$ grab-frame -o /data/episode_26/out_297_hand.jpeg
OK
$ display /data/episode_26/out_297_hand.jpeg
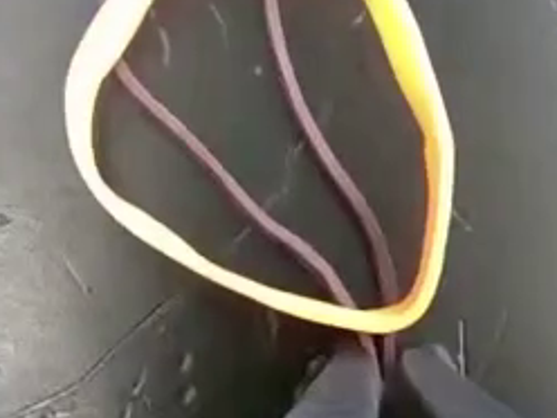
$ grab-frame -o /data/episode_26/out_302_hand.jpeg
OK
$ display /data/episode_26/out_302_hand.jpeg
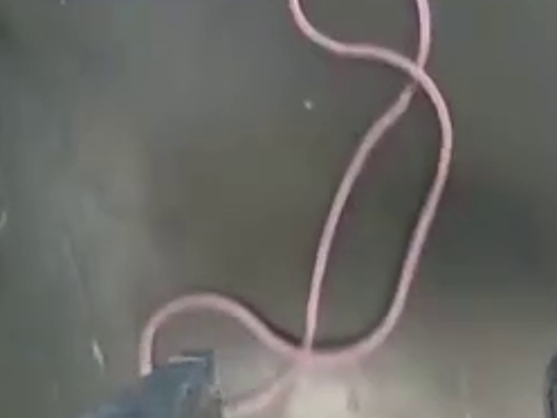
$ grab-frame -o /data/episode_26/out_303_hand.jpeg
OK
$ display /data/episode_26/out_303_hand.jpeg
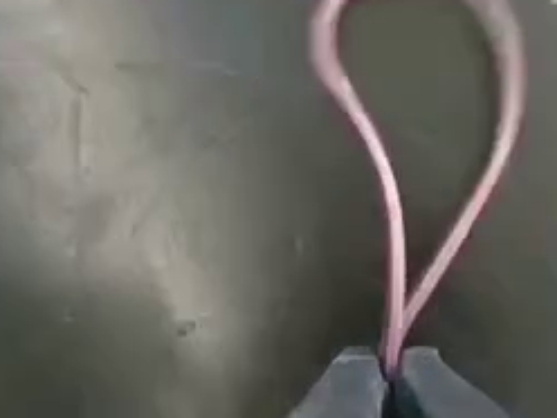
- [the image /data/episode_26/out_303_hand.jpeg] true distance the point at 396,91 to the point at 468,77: 1.3 cm
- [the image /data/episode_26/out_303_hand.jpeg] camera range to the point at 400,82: 12.7 cm
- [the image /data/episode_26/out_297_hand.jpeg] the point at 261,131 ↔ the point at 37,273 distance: 3.8 cm
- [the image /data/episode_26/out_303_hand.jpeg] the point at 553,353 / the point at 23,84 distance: 10.4 cm
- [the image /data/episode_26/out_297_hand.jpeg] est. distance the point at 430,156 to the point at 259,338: 3.6 cm
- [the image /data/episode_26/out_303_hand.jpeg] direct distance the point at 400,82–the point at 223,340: 5.4 cm
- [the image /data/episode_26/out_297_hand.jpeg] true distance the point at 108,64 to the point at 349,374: 5.4 cm
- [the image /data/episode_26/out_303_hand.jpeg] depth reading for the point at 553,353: 12.1 cm
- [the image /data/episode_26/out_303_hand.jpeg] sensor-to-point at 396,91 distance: 12.7 cm
